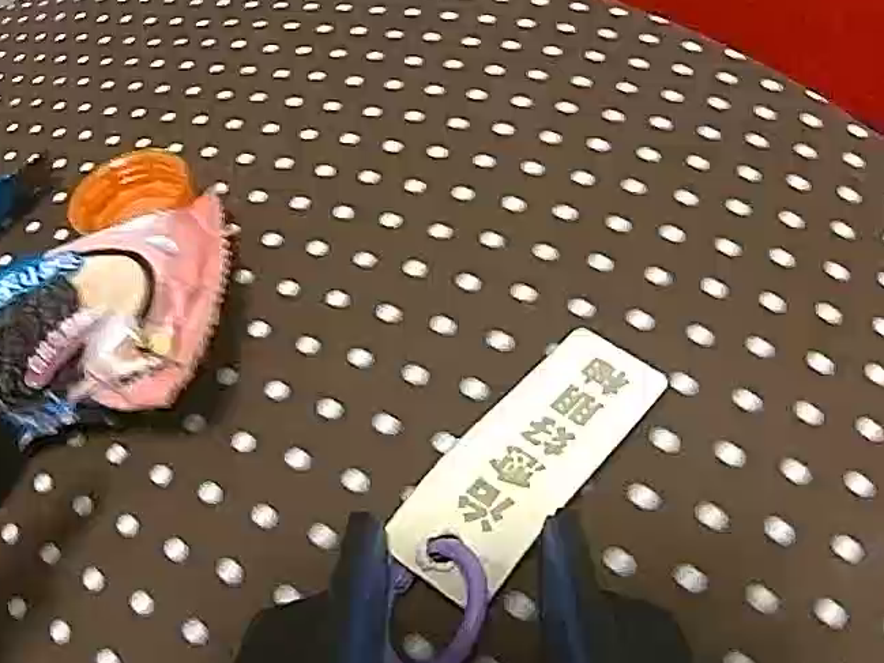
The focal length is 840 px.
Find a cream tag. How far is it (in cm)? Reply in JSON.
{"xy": [550, 449], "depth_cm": 14.1}
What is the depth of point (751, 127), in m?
0.19
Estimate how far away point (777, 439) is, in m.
0.14
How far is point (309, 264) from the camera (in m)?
0.18
